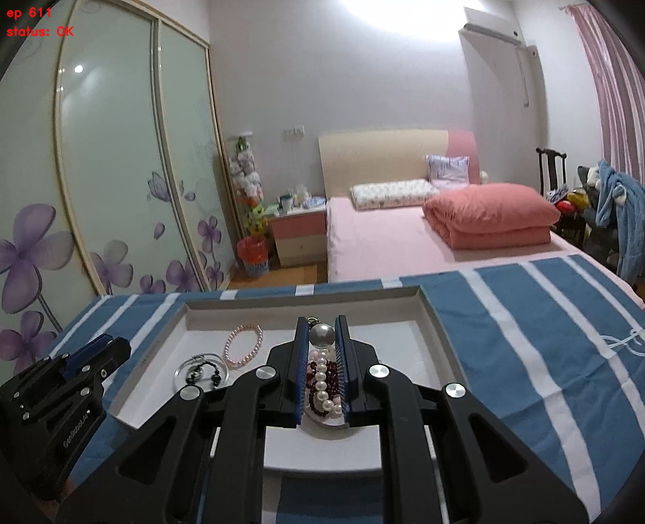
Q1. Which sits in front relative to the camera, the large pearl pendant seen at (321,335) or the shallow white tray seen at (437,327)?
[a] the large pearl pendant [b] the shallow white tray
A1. a

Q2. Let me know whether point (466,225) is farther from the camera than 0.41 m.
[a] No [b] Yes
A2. b

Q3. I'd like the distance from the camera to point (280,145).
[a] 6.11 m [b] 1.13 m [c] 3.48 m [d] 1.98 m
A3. d

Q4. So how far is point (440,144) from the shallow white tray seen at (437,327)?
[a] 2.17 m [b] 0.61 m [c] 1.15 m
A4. a

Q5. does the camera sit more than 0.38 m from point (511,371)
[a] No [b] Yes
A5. a

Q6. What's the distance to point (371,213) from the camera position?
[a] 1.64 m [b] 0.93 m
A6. a

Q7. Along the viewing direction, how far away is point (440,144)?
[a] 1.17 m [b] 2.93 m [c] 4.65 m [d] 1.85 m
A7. d

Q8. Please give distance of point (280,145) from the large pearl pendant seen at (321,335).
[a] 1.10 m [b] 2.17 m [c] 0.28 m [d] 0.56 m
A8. b

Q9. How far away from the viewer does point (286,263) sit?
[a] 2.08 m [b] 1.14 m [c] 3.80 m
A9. a

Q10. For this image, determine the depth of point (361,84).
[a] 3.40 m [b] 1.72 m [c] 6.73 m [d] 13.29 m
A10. b

